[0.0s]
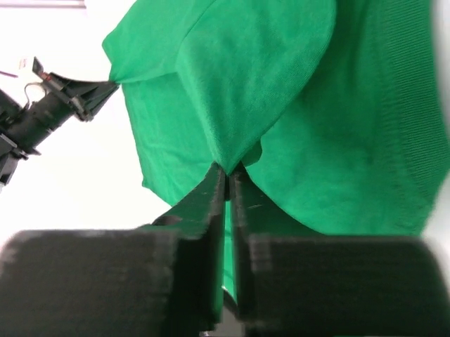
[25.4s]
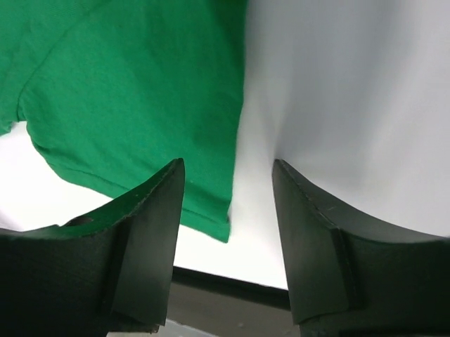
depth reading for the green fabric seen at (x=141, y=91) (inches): 6
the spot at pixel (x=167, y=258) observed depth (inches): 5
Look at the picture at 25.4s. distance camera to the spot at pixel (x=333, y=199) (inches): 4
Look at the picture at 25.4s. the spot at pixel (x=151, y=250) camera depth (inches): 4
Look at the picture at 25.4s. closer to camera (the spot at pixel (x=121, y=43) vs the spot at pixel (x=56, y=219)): spot at pixel (x=121, y=43)
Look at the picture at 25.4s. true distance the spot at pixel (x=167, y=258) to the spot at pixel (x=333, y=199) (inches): 3
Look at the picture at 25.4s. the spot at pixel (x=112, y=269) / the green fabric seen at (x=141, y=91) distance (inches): 5
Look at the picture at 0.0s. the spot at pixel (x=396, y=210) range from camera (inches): 6
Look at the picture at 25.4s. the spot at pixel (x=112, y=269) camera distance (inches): 3
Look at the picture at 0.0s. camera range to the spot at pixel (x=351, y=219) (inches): 7
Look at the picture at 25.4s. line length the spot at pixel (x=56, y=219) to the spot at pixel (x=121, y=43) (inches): 10
